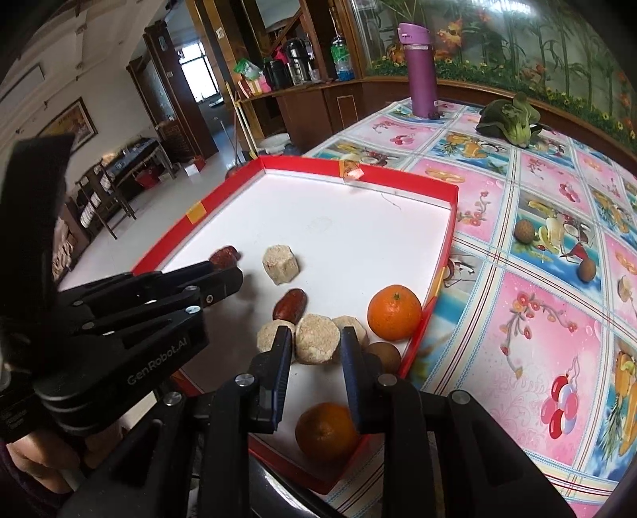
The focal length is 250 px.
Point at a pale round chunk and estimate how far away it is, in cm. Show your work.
Location: (317, 333)
Opposite edges: (317, 364), (318, 315)
Size in the image = √((318 − 317)² + (364 − 315)²) = 49 px
Physical size ≈ 2.6 cm
Distance from the camera = focal length × physical size ÷ size in the image = 250 × 2.6 ÷ 49 = 13.3 cm
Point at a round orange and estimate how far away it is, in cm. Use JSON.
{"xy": [394, 312], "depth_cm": 12.9}
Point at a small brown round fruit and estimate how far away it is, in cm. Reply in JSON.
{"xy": [390, 351], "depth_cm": 12.5}
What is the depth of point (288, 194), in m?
0.280
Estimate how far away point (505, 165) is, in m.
0.253
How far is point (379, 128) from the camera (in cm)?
39.1
